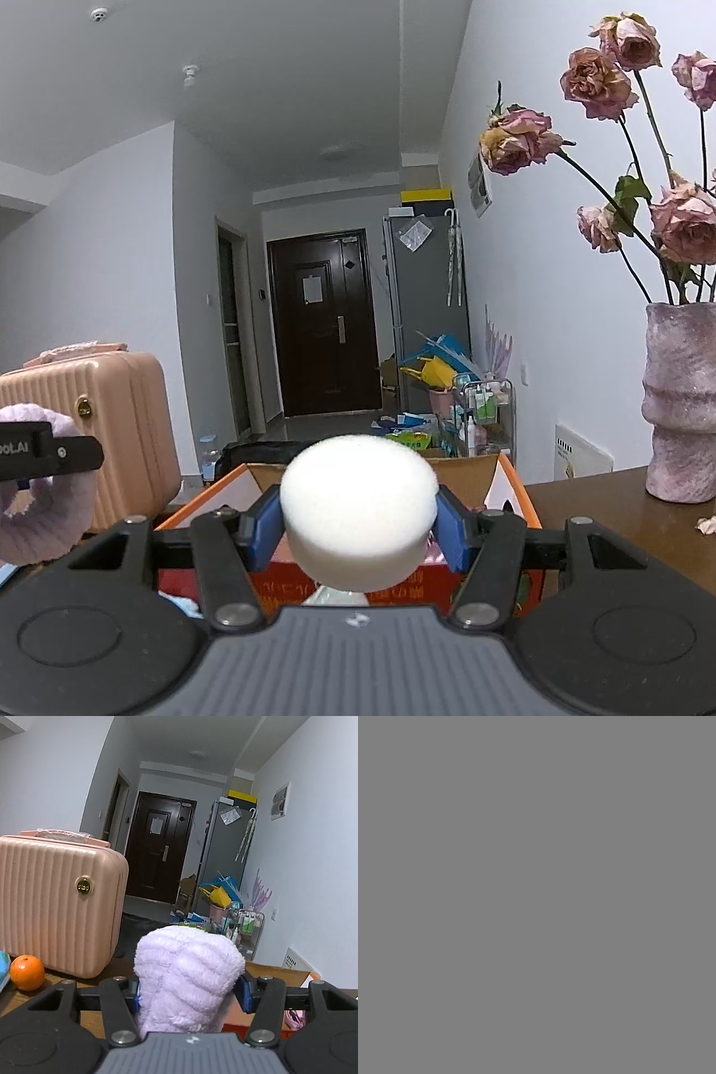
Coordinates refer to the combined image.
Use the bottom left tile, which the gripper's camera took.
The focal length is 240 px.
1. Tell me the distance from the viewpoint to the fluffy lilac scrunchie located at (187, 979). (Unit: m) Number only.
0.10
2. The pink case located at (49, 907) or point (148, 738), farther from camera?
point (148, 738)
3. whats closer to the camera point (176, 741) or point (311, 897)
point (311, 897)
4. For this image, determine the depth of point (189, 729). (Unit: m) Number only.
2.63
